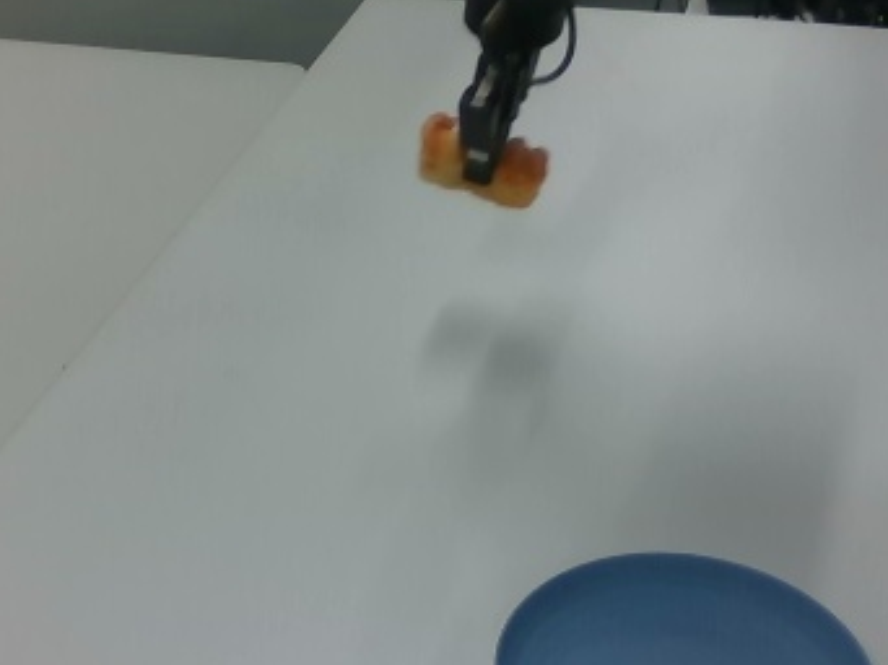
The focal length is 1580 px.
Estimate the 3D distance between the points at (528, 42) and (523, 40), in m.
0.005
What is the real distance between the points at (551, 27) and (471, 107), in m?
0.08
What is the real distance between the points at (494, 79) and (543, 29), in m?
0.05
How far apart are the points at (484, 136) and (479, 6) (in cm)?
10.1
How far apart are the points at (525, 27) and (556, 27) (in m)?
0.03
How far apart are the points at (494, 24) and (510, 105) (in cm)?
7.3
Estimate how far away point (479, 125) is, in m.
1.18
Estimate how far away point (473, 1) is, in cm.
114.8
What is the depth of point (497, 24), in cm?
114.1
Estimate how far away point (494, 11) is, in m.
1.14
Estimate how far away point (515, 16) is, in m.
1.13
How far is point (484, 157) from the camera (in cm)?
122.8
